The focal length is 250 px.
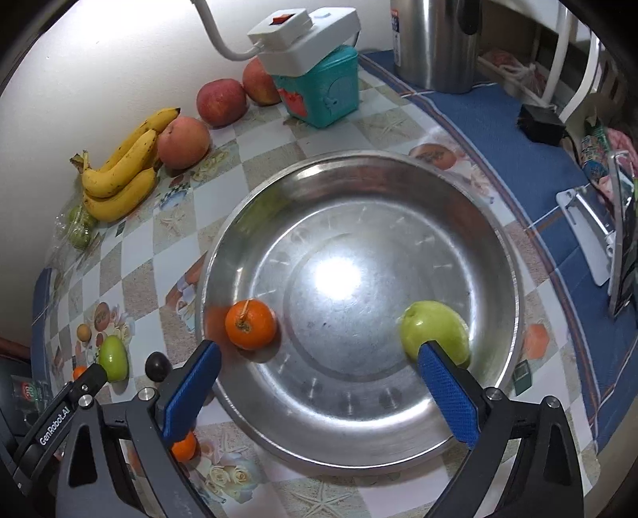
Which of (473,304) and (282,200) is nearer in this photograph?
(473,304)

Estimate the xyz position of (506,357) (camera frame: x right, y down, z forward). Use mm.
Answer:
(119, 52, 114)

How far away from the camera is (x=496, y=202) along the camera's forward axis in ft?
0.573

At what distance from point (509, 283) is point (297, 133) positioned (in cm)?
25.5

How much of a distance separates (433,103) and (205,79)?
0.338 meters

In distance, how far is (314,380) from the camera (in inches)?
6.51

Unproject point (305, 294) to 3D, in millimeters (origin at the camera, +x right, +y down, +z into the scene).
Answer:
(-9, 15, 186)

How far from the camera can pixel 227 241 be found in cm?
18.2

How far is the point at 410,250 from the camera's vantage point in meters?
0.180

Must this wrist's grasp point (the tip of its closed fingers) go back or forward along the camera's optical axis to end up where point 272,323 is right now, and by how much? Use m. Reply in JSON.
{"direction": "forward", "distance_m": 0.036}

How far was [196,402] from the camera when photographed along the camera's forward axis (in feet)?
0.251

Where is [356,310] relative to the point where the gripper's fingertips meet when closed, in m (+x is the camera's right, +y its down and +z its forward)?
(0.027, -0.010, 0.046)

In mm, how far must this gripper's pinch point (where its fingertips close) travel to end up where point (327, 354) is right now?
46

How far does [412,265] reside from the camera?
17.6 cm

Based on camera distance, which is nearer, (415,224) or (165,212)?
(415,224)

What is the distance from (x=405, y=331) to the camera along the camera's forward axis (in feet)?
0.455

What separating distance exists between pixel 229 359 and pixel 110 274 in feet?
0.796

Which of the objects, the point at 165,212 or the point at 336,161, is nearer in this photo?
the point at 336,161

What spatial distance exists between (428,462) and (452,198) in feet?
0.656

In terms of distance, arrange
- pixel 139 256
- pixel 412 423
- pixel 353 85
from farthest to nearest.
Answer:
pixel 139 256 > pixel 353 85 > pixel 412 423

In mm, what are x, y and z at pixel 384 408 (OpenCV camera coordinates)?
(47, 94, 149)

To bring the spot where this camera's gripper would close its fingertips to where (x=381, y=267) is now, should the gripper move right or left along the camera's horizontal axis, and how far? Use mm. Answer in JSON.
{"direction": "right", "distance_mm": 47}

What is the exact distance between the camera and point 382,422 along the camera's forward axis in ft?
0.473

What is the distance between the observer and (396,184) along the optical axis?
0.598ft

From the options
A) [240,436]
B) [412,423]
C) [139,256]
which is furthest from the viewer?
[139,256]

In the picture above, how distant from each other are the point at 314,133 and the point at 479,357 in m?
0.265

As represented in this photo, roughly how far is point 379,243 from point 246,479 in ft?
0.749
